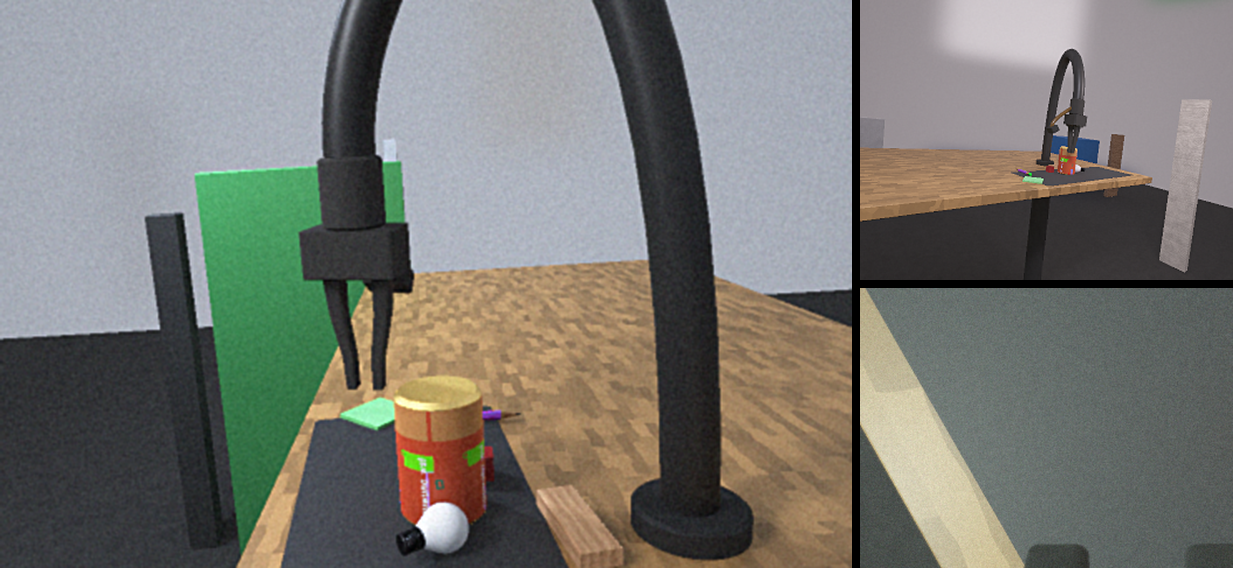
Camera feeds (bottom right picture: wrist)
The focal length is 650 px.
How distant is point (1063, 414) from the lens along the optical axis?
0.675 ft

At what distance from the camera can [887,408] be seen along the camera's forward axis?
0.21 meters

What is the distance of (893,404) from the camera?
212 mm

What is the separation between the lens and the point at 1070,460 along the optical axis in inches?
8.49

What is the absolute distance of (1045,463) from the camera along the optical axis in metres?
0.22

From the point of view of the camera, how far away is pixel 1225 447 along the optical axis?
20.5 centimetres
